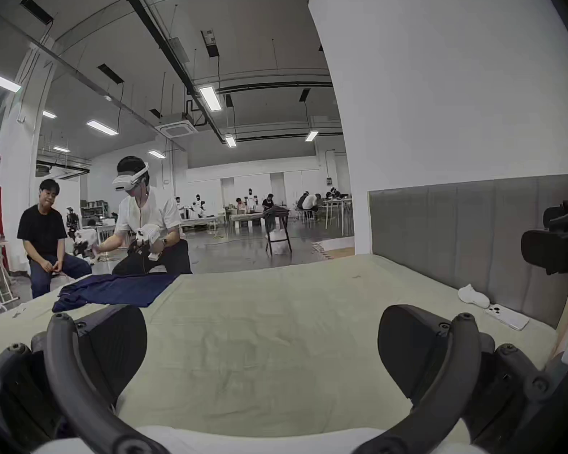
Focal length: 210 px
Prompt: Tell me the distance from the camera to the spot at 356,257. Answer in a sentence.
Response: From the look of it, the spot at 356,257 is 1.17 metres from the camera.

Prompt: What is the Euclidean distance between the spot at 371,305 and the spot at 383,153? Answer in a sentence.
Response: The distance from the spot at 371,305 to the spot at 383,153 is 0.91 metres.

Prompt: I need to know which is nearer the camera, the spot at 306,169 or the spot at 371,305. Answer in a sentence.
Response: Checking the spot at 306,169 against the spot at 371,305, the one with less depth is the spot at 371,305.

